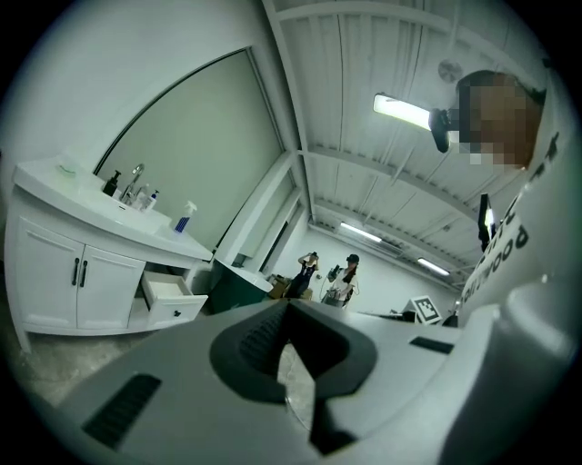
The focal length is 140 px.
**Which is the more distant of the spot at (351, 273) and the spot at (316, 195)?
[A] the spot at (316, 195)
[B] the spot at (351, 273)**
A

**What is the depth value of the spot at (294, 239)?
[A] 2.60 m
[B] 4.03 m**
B

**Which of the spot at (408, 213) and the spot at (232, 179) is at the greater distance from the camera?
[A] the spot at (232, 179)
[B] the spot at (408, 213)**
B

